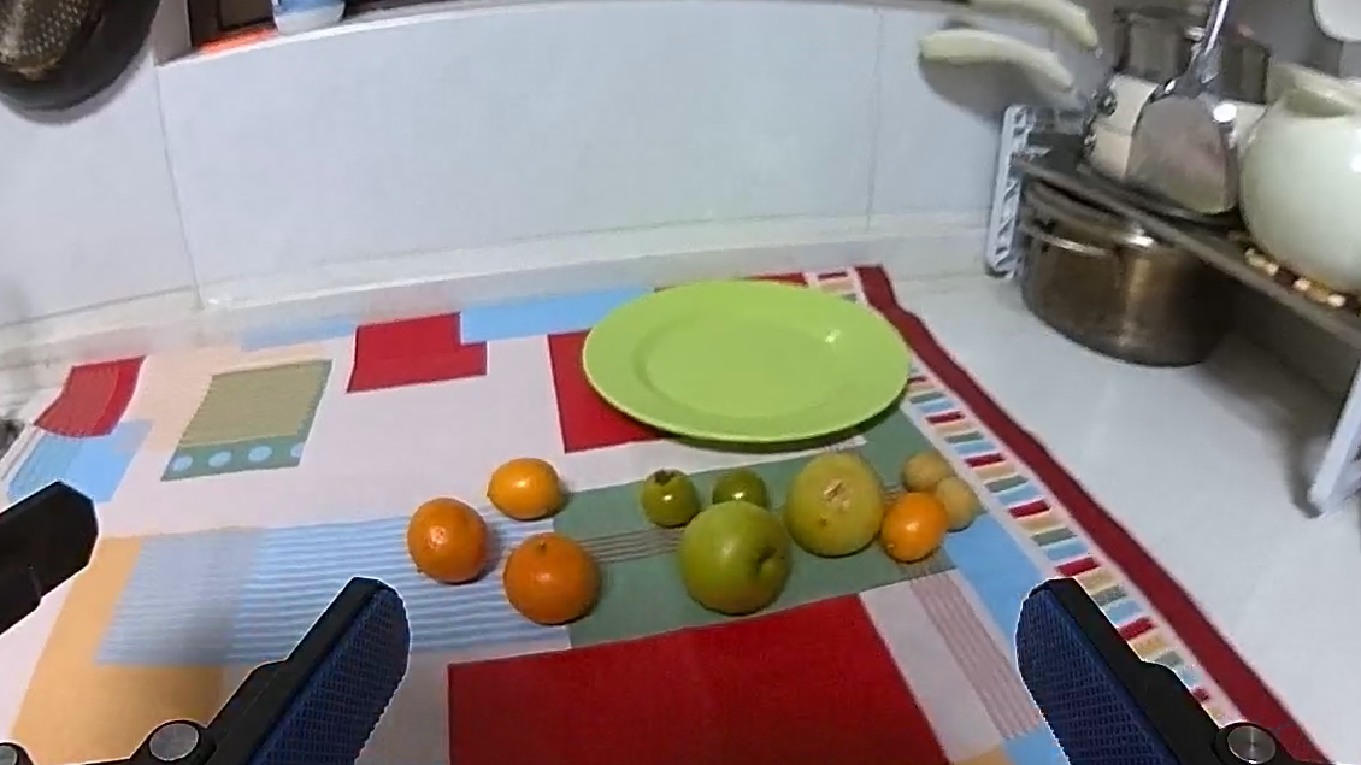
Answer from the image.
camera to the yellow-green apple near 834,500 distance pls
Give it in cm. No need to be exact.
33cm

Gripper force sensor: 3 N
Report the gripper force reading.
3 N

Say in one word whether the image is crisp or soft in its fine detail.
Soft

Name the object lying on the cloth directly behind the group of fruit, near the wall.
A green plate

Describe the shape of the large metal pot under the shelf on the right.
The metal pot is cylindrical.

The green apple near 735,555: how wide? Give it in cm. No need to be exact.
5cm

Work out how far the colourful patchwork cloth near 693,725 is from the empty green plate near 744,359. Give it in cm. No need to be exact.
29cm

